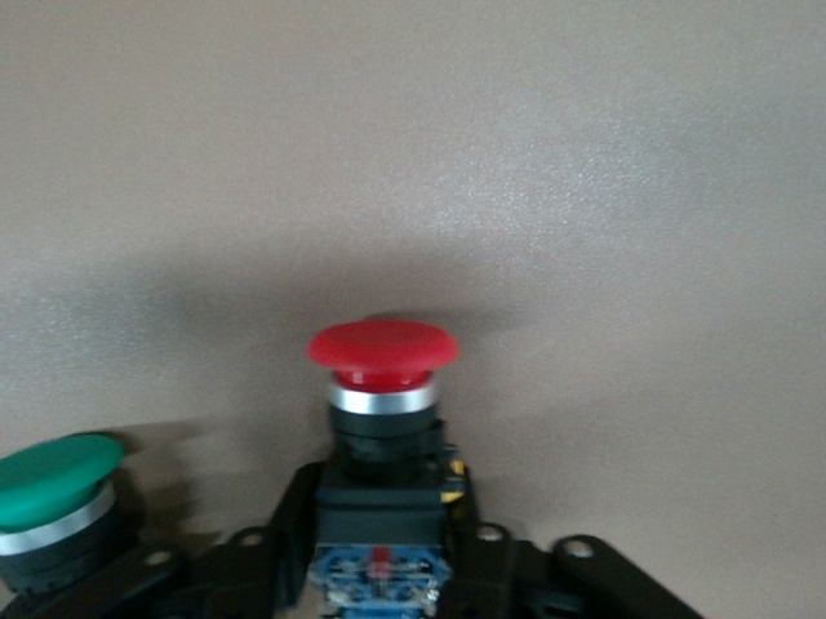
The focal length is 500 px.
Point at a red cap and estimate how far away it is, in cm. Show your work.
Location: (374, 355)
Endpoints: (309, 356), (456, 356)
Span in the image = 456 - 309 = 147 px
True span: about 3.9 cm
Distance = focal length * true span / span in the image = 500 * 3.9 / 147 = 13.3 cm
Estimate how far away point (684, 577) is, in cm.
16.2
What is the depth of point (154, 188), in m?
0.147
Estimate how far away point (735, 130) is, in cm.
14.5
